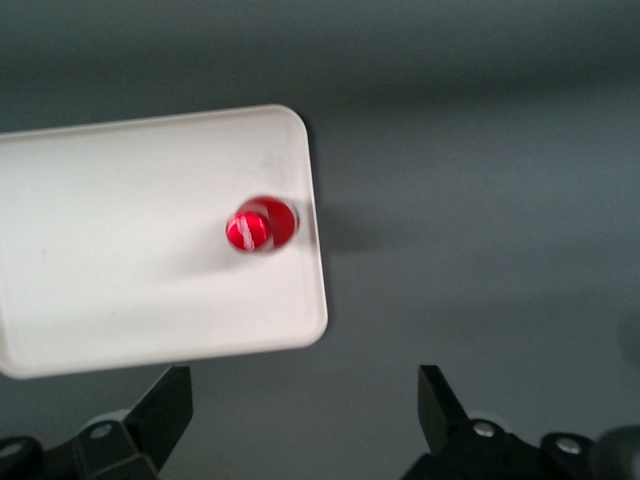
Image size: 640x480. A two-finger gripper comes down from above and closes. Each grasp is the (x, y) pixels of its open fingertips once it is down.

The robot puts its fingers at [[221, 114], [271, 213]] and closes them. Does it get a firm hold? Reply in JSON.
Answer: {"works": false, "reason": "finger_hits_object"}

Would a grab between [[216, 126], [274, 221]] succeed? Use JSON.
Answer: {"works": false, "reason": "finger_hits_object"}

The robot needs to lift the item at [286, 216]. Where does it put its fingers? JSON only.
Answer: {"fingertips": [[244, 194], [282, 258]]}

